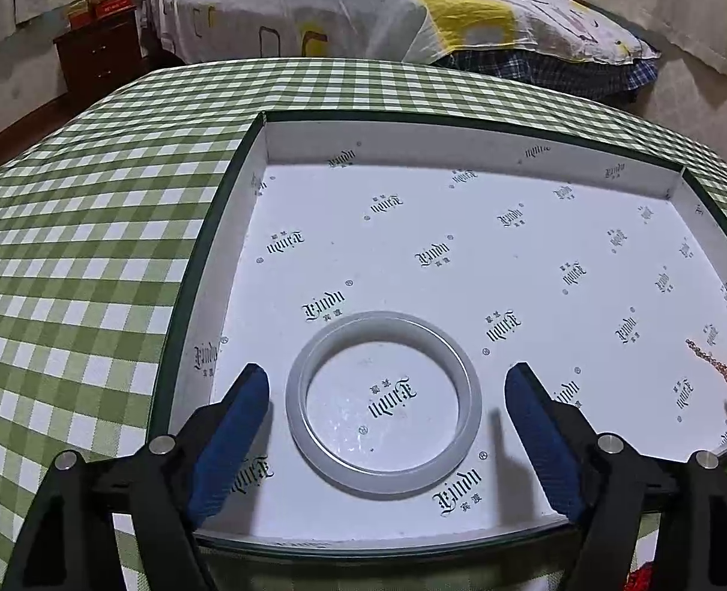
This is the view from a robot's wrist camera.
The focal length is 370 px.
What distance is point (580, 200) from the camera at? 211 mm.
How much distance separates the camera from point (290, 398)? 126 mm.
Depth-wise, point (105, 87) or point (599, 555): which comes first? Point (599, 555).
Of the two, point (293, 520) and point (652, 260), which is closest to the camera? Point (293, 520).
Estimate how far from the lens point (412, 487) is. 110 mm.
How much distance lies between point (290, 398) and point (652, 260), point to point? 223 mm.
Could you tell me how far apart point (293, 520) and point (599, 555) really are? 93 mm.
